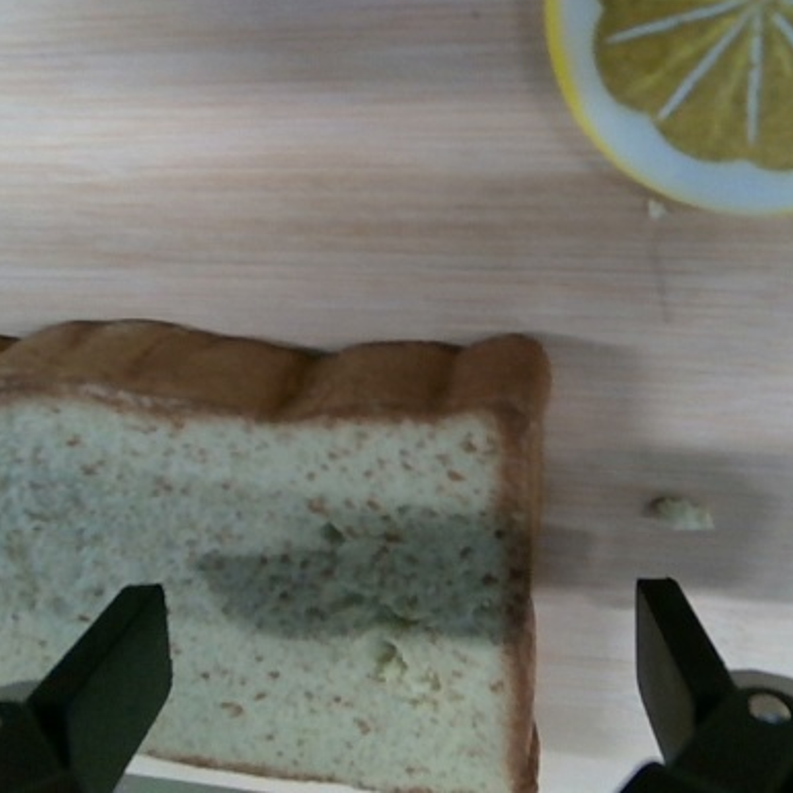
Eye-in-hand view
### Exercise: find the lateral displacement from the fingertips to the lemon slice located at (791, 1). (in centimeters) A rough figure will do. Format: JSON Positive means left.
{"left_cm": -5}

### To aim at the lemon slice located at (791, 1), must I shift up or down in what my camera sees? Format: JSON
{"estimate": "up"}

